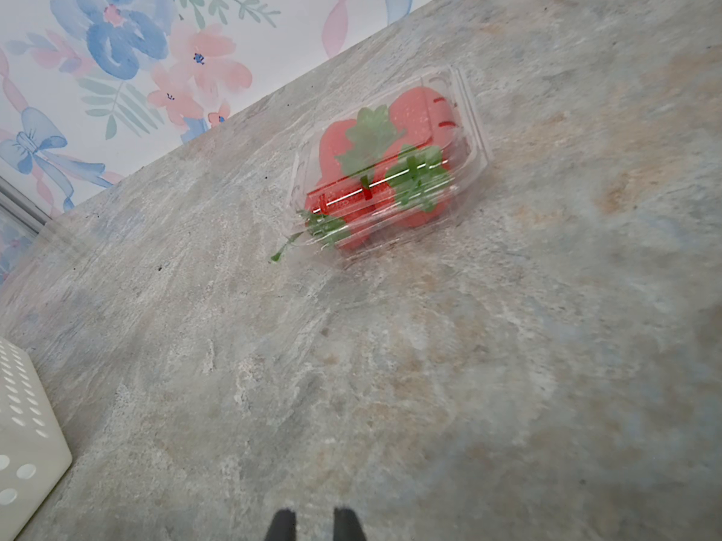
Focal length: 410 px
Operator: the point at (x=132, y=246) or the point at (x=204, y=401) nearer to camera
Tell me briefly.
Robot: Going with the point at (x=204, y=401).
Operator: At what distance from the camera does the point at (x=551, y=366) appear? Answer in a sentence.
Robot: The camera is 148 millimetres from the point at (x=551, y=366).
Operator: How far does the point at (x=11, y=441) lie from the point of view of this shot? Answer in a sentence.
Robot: The camera is 199 millimetres from the point at (x=11, y=441).
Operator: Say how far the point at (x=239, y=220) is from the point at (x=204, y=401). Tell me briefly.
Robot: 152 millimetres or so.
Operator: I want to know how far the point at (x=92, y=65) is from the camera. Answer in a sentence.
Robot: It's roughly 494 millimetres from the lens.
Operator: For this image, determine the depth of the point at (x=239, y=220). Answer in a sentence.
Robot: I'd estimate 322 millimetres.
